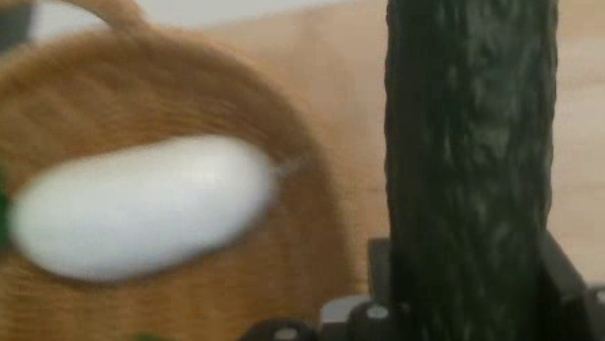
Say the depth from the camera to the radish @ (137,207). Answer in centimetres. About 37.2 cm
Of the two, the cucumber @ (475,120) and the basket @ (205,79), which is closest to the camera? The cucumber
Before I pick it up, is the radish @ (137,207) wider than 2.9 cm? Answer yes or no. Yes
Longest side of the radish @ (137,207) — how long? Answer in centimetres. About 13.2 cm
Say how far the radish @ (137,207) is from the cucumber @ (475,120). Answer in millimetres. About 254 mm
